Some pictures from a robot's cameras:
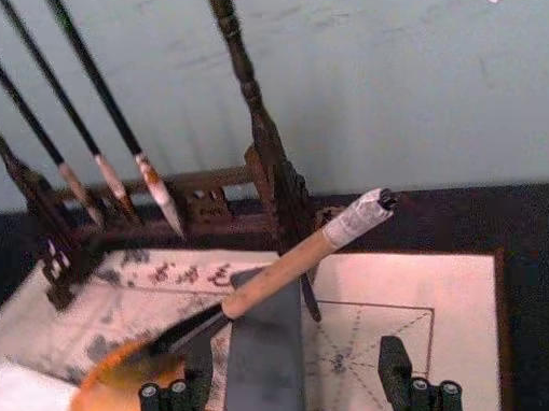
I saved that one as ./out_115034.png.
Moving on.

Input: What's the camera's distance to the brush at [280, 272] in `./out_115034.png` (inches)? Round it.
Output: Around 9 inches.
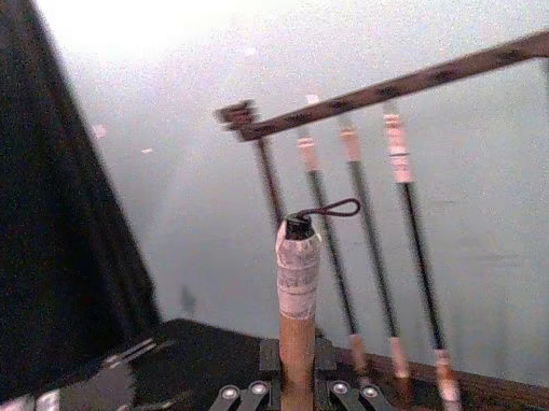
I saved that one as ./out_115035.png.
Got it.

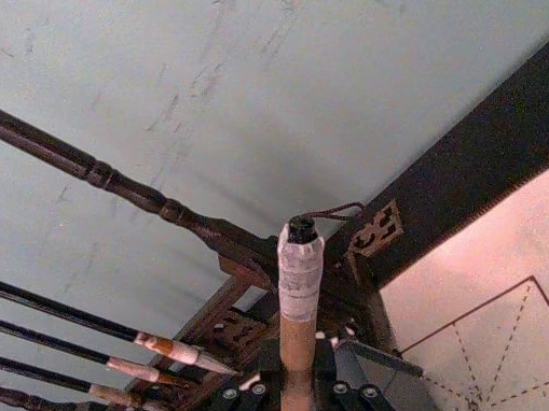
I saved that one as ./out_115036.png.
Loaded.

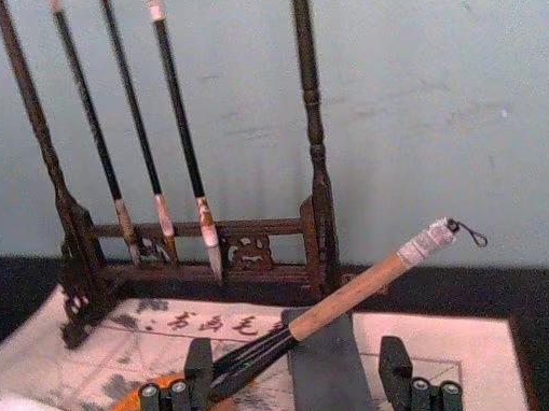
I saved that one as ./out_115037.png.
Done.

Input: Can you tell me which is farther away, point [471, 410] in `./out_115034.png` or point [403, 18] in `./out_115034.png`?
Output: Point [403, 18] in `./out_115034.png`.
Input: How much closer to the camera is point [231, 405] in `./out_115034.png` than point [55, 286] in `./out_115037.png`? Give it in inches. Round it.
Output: 13 inches.
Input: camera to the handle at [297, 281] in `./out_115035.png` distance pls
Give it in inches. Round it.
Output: Around 5 inches.
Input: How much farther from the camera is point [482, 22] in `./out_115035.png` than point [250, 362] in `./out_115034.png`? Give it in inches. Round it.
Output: 5 inches.
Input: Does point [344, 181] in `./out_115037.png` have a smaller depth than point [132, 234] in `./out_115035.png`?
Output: Yes.
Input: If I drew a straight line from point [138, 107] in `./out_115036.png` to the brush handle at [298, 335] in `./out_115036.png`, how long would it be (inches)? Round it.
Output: Around 9 inches.
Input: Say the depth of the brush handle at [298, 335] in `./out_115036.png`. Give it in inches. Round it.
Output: Around 6 inches.
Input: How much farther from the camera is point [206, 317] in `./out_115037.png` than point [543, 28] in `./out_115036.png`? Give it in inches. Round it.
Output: 6 inches.
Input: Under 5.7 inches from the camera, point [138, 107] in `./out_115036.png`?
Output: No.
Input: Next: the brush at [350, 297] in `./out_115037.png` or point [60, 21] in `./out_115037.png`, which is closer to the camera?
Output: The brush at [350, 297] in `./out_115037.png`.
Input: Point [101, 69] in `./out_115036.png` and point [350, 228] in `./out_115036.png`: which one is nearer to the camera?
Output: Point [101, 69] in `./out_115036.png`.
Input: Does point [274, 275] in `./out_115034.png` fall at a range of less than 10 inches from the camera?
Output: Yes.
